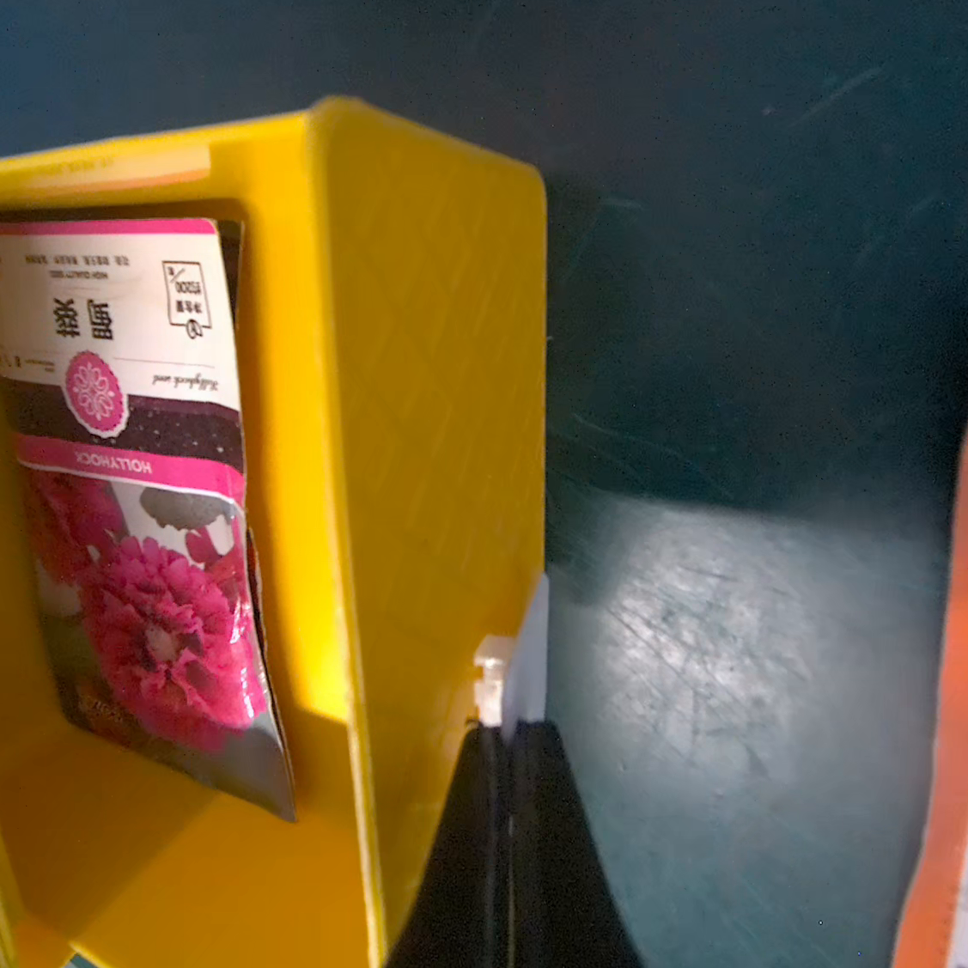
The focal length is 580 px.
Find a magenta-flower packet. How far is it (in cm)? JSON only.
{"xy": [105, 300], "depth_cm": 13.5}
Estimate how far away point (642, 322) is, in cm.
11.4
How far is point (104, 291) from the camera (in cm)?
13.4
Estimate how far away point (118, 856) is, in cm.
15.5
